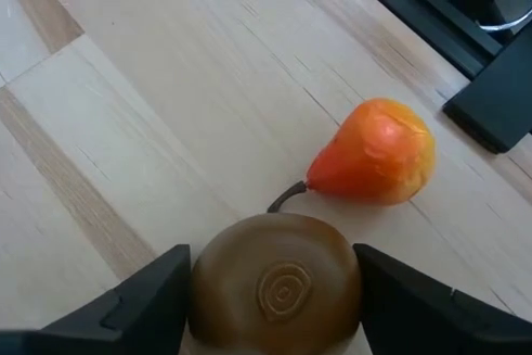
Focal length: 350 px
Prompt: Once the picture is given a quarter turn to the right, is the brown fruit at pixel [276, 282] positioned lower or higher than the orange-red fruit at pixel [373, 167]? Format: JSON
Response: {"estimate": "higher"}

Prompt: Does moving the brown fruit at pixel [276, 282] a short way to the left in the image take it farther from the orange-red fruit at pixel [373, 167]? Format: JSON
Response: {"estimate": "yes"}

